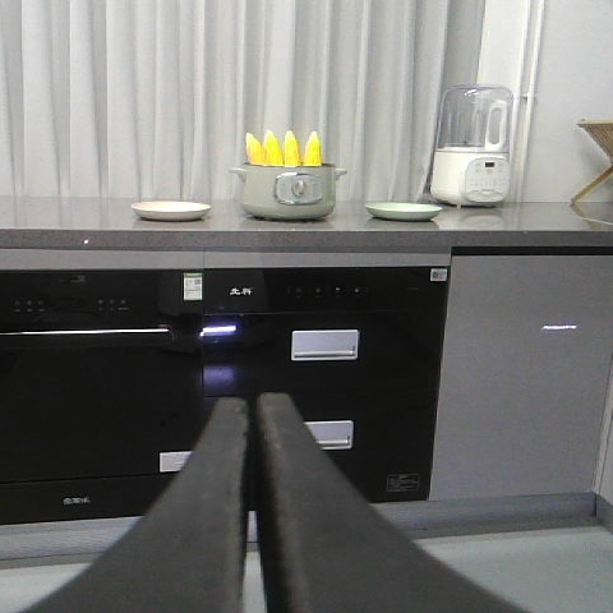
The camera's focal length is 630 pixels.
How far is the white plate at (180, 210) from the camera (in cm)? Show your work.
True size ≈ 17.7 cm
Endpoints: (134, 210), (208, 210)
Size in the image = 208 − 134 = 74 px
Distance from the camera = focal length × true size / size in the image = 630 × 17.7 / 74 = 150.7 cm
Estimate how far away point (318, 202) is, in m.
1.529
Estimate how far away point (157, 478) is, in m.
1.528
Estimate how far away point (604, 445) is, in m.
1.695
